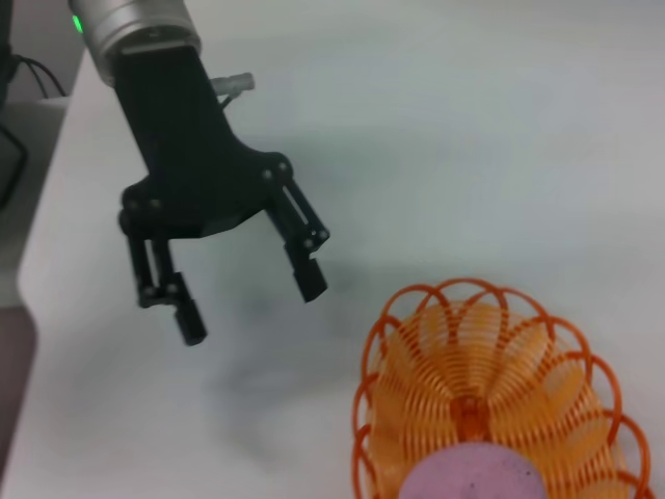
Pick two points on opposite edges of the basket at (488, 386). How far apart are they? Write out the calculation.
True size ≈ 12.0 cm
Edge pixels: (357, 388), (619, 388)
Size in the image = 619 - 357 = 262 px
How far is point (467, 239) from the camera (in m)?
0.416
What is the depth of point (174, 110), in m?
0.305
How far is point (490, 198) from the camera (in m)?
0.441
